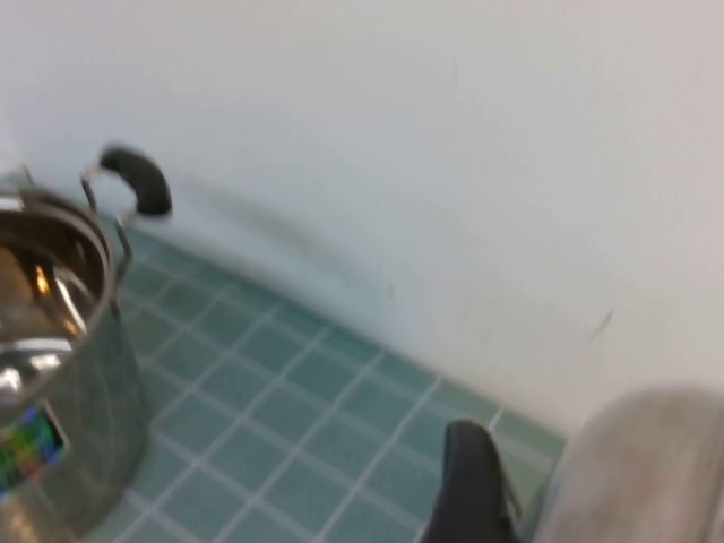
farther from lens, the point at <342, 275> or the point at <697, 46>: point at <342, 275>
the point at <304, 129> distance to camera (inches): 17.1
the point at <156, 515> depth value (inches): 16.3
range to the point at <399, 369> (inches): 19.6
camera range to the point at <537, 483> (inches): 16.7
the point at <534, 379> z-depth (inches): 17.9
